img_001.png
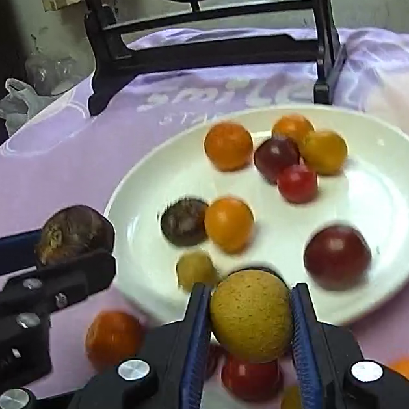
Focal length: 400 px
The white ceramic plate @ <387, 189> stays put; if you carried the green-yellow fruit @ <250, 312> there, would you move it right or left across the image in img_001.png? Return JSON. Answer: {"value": "right"}
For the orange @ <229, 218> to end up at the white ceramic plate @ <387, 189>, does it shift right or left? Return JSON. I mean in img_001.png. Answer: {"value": "right"}
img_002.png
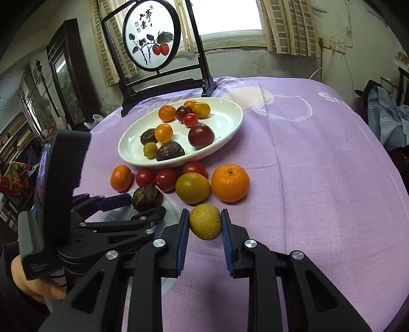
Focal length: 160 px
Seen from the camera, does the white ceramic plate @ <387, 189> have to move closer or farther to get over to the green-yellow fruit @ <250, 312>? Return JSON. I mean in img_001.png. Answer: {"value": "closer"}
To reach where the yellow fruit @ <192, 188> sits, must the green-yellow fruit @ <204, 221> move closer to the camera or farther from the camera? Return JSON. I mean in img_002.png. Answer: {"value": "farther"}
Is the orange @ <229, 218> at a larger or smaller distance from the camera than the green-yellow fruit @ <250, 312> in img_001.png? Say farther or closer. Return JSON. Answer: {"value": "farther"}
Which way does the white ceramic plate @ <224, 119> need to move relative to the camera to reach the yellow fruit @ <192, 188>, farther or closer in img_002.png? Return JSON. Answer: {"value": "closer"}
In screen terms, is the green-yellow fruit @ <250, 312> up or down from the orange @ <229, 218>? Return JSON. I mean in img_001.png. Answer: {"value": "down"}
